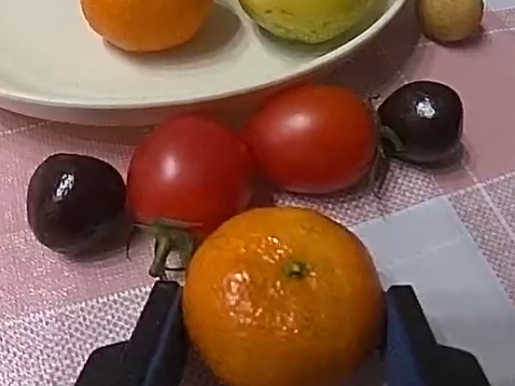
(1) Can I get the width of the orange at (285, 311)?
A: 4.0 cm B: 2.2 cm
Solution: A: 4.0 cm
